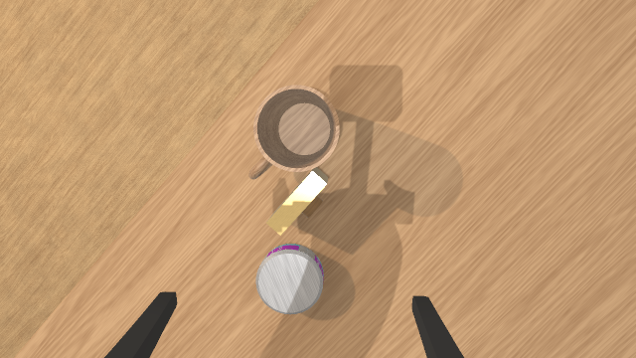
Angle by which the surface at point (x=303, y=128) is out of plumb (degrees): 90
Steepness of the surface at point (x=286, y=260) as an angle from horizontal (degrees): 0
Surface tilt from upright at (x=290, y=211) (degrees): 90
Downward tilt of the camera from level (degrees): 83
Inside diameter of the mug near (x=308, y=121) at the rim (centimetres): 8
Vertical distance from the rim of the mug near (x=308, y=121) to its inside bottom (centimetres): 11
